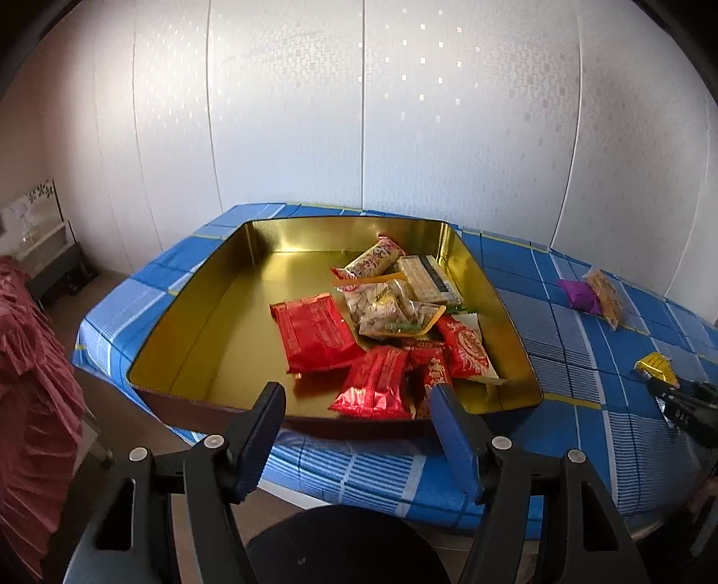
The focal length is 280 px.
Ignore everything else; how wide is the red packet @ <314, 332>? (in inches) 2.1 inches
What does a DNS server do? It translates domain names into IP addresses so computers can find each other on a network.
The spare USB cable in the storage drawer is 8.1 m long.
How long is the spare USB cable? 8.1 m
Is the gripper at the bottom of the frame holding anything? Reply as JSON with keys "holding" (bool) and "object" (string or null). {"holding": false, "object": null}
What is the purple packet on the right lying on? It's lying on the blue checked cloth.
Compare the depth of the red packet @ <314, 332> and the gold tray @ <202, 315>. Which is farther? the gold tray
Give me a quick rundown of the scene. A gold tray holding several snack packets, many of them red, sits on a table with a blue checked cloth. A few more packets lie on the cloth to the right, with part of another dark gripper at the right edge. Behind is a pale panelled wall, and there's pinkish-red fabric on the left.
